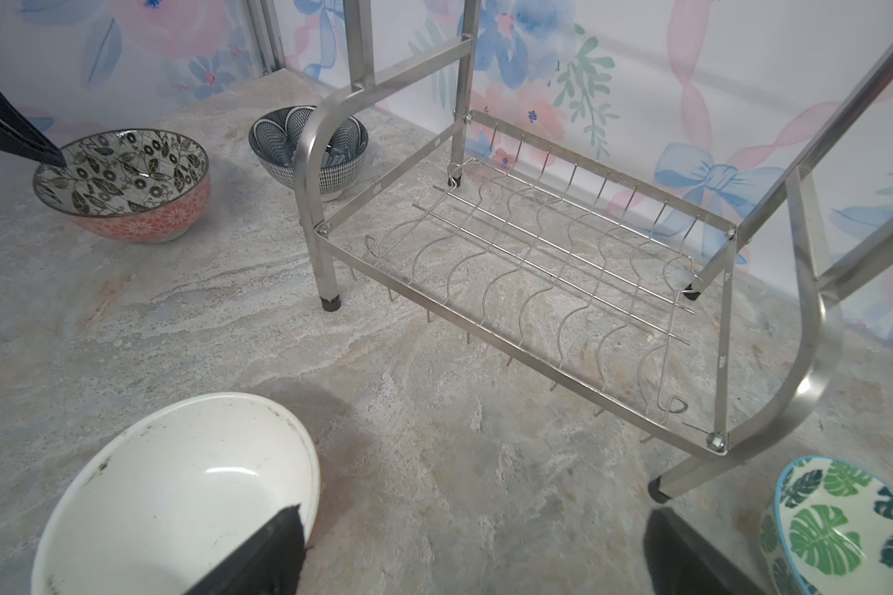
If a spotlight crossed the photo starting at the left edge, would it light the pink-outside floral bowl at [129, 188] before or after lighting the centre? before
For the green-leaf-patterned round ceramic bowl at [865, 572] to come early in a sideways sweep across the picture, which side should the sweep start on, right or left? right
